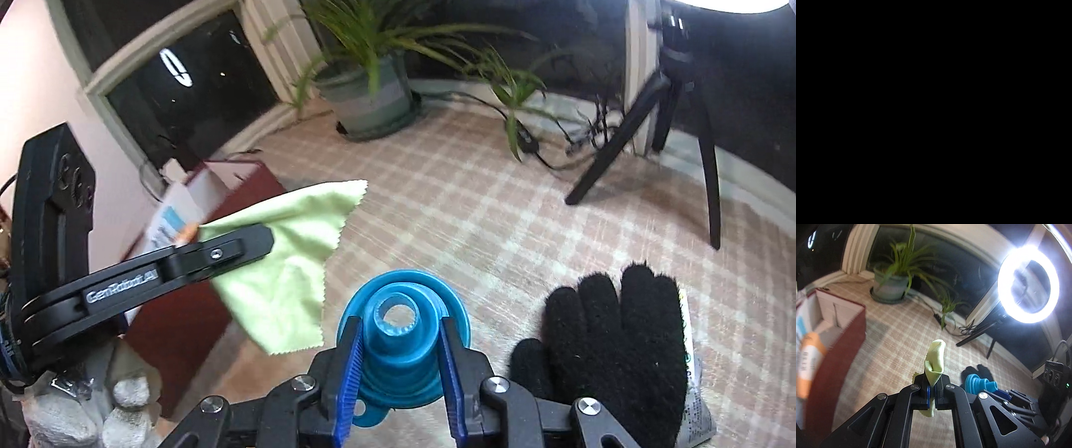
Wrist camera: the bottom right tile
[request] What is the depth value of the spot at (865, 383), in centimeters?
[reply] 16.8
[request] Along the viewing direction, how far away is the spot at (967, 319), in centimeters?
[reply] 49.0
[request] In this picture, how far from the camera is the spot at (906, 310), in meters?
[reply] 0.380
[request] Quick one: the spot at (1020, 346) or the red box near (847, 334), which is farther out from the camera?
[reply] spot at (1020, 346)
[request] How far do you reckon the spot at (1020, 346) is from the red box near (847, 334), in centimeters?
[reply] 80.3
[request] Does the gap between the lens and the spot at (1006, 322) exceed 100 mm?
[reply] Yes
